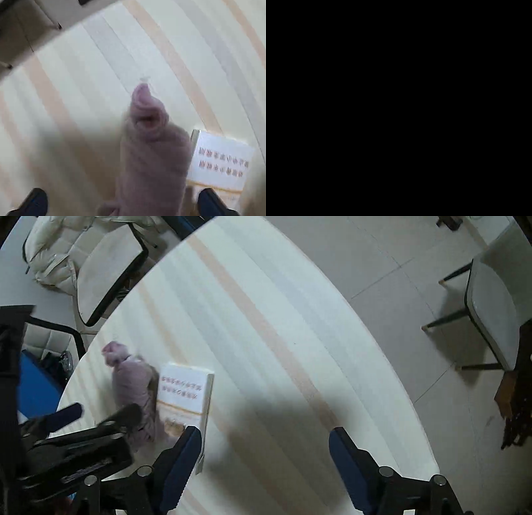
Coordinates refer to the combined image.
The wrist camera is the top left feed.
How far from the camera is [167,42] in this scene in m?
0.121

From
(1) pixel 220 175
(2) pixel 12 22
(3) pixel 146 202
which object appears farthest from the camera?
(2) pixel 12 22

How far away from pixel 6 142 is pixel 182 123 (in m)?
0.124

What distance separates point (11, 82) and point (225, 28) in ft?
0.522

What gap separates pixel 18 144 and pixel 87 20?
0.099 m

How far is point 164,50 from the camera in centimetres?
12.1

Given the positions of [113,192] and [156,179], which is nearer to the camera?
[156,179]

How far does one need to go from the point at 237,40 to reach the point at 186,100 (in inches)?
2.50

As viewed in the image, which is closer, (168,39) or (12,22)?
(168,39)

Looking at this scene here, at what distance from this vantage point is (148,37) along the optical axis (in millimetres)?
121

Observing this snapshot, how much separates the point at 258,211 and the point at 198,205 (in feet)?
0.223

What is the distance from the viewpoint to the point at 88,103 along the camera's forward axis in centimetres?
12.0

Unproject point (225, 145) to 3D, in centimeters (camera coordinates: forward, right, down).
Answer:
(11.8, 6.3, 2.3)

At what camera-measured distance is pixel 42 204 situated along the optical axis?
0.092 m

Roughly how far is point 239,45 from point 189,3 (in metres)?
0.046

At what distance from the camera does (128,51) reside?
0.397ft

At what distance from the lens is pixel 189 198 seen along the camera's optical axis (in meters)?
0.116

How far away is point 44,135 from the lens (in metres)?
0.119

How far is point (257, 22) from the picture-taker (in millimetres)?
123

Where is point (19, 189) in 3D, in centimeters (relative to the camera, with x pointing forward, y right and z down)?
(11.7, -8.5, 5.9)

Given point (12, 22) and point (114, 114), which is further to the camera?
point (12, 22)

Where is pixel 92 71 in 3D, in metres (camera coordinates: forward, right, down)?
(0.120, -0.025, -0.024)

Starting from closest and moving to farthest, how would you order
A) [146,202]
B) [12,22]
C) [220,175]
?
[146,202], [220,175], [12,22]
